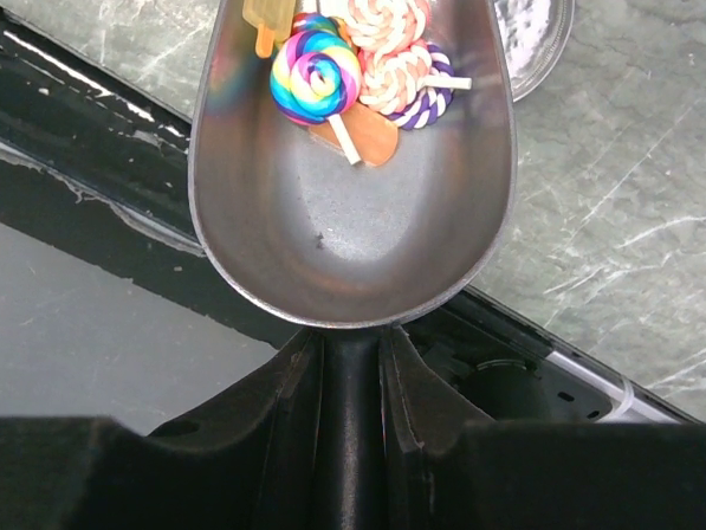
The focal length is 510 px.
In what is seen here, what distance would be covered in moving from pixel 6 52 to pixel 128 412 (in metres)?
0.28

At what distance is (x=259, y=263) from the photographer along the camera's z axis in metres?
0.14

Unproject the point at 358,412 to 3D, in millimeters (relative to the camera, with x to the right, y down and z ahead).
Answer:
(1, 32, 112)

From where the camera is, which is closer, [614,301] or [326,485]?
[326,485]

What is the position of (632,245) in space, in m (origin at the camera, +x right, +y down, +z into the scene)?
(0.181, -0.013, 0.324)

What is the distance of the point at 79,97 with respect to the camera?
0.28 meters

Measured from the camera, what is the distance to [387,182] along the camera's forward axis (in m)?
0.16

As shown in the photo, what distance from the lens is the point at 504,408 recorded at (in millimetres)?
328

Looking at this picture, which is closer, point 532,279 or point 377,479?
point 377,479

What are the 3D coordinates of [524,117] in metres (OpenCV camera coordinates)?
(0.094, -0.081, 0.278)

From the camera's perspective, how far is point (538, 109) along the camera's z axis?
0.28 m

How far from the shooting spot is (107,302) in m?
0.36

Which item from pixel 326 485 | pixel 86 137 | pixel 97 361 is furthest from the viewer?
pixel 97 361

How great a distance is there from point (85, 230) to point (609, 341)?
0.37 m

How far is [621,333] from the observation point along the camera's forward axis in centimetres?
36.8

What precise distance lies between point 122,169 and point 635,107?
0.958 ft

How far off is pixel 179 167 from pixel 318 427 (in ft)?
0.77

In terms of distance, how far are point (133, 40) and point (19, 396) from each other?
316 millimetres

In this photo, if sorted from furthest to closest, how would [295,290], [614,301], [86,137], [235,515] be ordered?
[614,301] > [86,137] > [295,290] > [235,515]

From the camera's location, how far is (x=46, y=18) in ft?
0.85

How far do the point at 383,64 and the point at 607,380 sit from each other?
0.34 m

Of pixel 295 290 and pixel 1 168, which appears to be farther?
pixel 1 168

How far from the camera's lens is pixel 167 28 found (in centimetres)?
26.0
